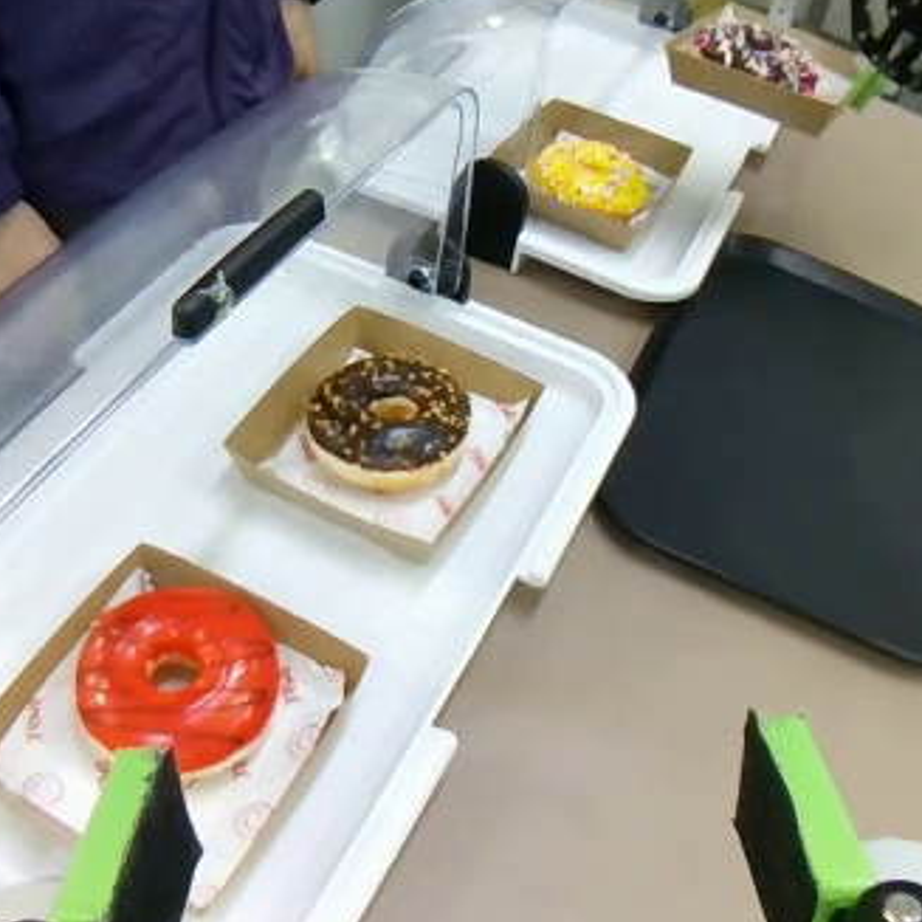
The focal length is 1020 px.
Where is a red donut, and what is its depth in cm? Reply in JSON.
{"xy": [176, 675], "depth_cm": 45.0}
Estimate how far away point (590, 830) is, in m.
0.446
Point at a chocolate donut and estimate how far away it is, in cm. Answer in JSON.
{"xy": [390, 418], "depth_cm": 57.2}
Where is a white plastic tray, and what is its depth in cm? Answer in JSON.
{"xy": [153, 477], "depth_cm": 55.1}
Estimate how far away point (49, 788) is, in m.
0.422
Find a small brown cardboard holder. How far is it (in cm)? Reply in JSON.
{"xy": [365, 328], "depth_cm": 62.6}
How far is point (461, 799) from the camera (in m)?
0.451
